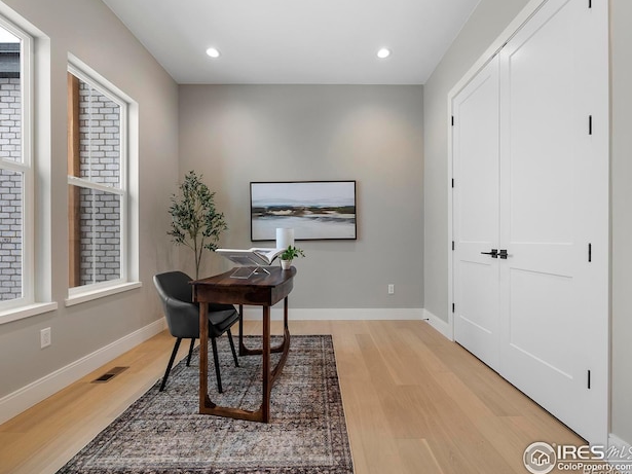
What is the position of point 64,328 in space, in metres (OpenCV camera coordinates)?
(-1.73, 0.63, 2.52)

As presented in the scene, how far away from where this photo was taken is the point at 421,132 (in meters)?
4.51

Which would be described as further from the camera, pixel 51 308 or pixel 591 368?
pixel 51 308

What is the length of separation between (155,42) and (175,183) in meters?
1.53

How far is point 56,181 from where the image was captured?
2.45 m

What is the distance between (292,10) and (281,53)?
75 centimetres

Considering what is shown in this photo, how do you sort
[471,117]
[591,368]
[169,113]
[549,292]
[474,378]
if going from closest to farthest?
[591,368] → [549,292] → [474,378] → [471,117] → [169,113]

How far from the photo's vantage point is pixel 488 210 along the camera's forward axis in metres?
2.83

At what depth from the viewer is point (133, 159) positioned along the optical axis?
139 inches

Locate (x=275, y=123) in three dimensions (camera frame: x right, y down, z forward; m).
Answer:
(-0.50, -1.41, 4.51)

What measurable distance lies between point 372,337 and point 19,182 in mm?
3138

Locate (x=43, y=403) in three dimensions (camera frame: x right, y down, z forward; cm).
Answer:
(-167, 102, 226)

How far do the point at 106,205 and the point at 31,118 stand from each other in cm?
100

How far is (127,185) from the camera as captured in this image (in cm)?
352

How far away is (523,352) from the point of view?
2349 millimetres

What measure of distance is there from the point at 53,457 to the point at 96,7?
10.2 ft

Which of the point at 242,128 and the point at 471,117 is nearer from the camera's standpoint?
the point at 471,117

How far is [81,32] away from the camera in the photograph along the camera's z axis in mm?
2712

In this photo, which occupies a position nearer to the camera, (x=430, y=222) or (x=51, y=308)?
(x=51, y=308)

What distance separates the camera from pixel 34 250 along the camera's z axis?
2366 millimetres

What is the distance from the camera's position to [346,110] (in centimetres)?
451

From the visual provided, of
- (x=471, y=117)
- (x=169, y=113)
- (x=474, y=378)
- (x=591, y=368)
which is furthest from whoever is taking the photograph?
(x=169, y=113)

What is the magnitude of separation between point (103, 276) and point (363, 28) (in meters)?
3.21
